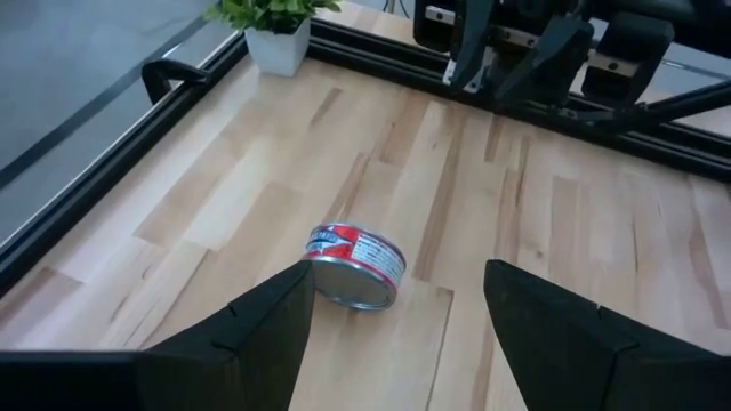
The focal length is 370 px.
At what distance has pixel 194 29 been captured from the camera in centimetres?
205.8

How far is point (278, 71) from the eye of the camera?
50.2cm

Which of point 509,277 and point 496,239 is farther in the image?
point 496,239

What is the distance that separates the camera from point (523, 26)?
0.288 metres

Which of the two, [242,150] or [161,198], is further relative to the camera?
[242,150]

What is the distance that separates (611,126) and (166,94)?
22.49 inches

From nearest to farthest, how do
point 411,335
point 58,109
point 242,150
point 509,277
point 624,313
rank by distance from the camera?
point 509,277, point 411,335, point 624,313, point 242,150, point 58,109

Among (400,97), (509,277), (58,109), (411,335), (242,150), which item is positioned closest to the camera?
(509,277)

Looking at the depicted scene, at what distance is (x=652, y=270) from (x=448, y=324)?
9.53 inches

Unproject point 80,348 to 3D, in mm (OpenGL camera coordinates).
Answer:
(-228, -111, -289)

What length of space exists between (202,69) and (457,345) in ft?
1.453

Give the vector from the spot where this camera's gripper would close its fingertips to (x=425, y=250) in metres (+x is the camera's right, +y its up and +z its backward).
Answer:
(0.047, -0.023, -0.266)

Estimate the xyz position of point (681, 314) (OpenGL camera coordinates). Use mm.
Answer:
(311, -105, -364)

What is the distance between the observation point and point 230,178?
1.313 ft

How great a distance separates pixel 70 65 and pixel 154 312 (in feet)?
6.871

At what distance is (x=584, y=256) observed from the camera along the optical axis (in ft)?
1.287

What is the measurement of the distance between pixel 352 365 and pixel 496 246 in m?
0.192

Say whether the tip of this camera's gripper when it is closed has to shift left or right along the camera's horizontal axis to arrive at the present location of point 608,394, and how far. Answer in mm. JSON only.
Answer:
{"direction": "right", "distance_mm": 29}

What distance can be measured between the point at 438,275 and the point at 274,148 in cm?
23.5

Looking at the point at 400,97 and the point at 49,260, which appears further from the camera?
the point at 400,97

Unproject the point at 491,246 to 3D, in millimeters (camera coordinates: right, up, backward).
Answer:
(129, -39, -388)

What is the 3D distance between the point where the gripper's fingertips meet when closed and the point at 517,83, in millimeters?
202

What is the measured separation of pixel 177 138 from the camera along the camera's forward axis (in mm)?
426

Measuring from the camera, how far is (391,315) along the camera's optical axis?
1.092 feet

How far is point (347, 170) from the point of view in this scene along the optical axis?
42.5 cm

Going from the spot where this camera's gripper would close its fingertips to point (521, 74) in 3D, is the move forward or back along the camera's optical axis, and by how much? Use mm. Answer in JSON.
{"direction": "forward", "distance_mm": 144}

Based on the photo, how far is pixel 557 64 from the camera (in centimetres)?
26.5
